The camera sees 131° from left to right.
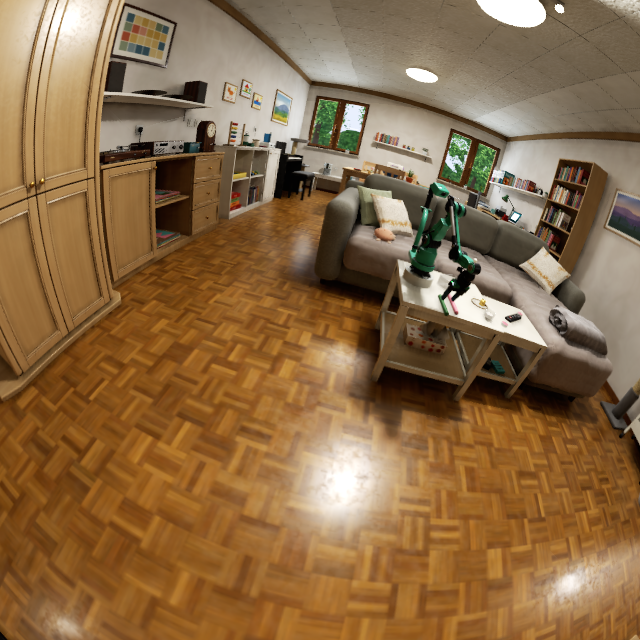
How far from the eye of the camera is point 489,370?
1.322 metres

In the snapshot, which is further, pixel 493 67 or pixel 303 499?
pixel 493 67

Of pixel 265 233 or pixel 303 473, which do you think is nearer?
pixel 303 473

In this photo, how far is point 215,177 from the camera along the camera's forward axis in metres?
2.249

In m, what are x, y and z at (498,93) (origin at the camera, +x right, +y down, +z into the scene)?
(2.490, -3.160, 2.402)

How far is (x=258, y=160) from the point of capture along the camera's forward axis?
340.0cm

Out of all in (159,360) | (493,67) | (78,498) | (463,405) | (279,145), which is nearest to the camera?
(78,498)

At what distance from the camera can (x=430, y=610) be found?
0.466 m

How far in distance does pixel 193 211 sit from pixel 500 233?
2.750 m

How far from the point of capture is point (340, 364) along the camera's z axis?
53.37 inches

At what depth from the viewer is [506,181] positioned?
414.7 cm

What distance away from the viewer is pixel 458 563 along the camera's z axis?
60.2 centimetres

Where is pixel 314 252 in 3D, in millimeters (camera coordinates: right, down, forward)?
(-51, -623, 2528)

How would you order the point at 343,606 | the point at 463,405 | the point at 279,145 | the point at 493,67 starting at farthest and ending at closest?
the point at 279,145 > the point at 493,67 > the point at 463,405 > the point at 343,606

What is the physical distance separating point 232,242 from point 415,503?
2387mm

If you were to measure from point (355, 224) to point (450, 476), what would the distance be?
183.5 centimetres

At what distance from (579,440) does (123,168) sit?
3.240 meters

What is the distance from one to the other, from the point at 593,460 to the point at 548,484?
0.579m

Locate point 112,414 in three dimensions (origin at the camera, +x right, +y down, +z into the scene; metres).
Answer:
(-0.808, 0.368, 0.834)

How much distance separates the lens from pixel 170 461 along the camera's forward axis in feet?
2.528

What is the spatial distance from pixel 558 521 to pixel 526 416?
66.1 centimetres

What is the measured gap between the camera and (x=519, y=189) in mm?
3498

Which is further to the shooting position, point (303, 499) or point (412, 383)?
point (412, 383)
